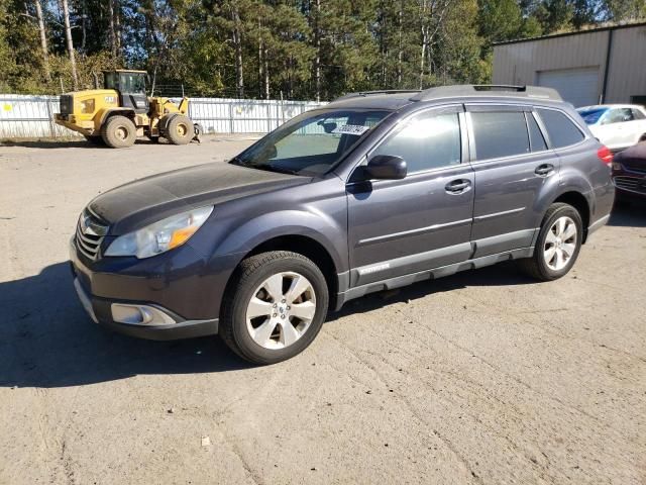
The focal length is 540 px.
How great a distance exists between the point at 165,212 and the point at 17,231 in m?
4.75

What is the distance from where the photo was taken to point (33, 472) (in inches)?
98.5

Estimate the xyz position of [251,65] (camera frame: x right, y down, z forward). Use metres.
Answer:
(-5.70, -14.20, 43.03)

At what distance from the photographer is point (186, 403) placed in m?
3.06

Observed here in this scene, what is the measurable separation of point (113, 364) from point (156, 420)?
78 cm

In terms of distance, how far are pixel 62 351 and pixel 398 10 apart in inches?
1873

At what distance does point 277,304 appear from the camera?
3.44 m

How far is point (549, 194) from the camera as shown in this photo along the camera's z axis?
188 inches

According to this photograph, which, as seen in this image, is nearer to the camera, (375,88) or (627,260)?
(627,260)

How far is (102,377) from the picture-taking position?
334 centimetres

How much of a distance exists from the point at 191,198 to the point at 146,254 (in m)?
0.49

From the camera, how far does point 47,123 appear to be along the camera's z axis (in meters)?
24.1

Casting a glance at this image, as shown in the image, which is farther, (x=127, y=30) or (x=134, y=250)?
(x=127, y=30)

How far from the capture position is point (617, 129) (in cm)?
1225

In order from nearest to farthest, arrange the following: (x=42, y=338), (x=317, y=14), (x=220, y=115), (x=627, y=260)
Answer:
(x=42, y=338), (x=627, y=260), (x=220, y=115), (x=317, y=14)

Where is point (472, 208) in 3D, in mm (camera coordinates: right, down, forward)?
(1199, -270, 4293)

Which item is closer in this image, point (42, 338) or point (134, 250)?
point (134, 250)

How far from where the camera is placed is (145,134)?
70.0 feet

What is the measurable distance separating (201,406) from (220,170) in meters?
1.96

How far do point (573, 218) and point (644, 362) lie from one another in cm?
183

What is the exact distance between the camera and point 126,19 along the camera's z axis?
40250mm

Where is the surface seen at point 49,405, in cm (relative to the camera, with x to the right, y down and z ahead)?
(-154, 92, 304)

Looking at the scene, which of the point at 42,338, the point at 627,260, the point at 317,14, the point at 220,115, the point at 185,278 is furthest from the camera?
the point at 317,14
